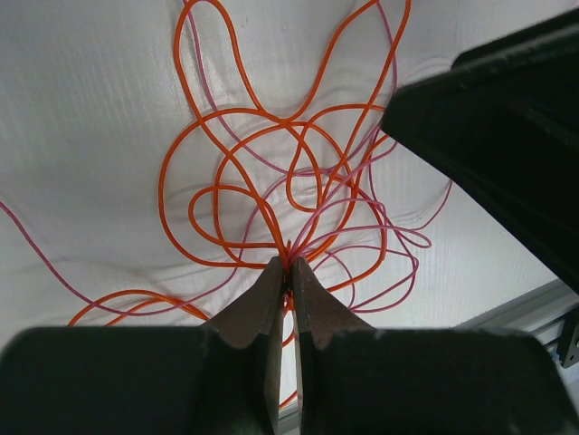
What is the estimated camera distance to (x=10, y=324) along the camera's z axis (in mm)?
140

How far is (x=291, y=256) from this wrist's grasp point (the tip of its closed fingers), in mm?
4

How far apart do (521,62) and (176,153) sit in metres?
0.115

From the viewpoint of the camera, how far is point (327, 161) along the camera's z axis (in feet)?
0.552

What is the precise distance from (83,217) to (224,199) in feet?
0.181

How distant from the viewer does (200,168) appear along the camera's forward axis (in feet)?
0.479

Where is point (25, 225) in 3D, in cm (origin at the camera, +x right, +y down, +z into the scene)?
(-9.8, 0.1, 12.9)

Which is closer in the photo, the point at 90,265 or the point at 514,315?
the point at 90,265

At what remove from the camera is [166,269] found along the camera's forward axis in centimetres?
15.7

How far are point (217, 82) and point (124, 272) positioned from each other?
8.7 centimetres

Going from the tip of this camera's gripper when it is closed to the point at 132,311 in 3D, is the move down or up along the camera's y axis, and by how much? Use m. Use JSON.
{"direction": "down", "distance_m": 0.022}

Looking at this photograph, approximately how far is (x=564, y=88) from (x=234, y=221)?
0.123 metres

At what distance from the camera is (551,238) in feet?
0.287

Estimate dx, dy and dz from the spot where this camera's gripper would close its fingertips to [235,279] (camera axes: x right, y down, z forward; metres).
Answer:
(-0.026, 0.010, 0.023)

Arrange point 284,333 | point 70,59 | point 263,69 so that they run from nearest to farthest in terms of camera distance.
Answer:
point 70,59 → point 263,69 → point 284,333

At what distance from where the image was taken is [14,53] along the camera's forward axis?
110 millimetres

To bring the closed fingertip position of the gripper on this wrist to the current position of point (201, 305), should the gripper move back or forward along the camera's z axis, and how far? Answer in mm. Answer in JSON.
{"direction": "forward", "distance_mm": 21}

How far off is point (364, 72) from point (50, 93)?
0.404ft

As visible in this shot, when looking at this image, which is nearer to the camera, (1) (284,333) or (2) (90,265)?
(2) (90,265)

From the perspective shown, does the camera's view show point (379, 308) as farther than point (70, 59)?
Yes

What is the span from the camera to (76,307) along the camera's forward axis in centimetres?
14.7

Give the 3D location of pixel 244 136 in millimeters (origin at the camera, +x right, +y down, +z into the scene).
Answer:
(-20, -36, 148)

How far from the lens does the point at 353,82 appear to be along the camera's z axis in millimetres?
158

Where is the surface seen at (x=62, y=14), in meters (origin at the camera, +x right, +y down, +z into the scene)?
(-0.072, -0.066, 0.111)

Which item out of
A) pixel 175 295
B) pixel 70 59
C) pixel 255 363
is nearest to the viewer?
pixel 255 363

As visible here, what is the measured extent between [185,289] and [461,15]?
0.184 meters

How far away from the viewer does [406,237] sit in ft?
0.684
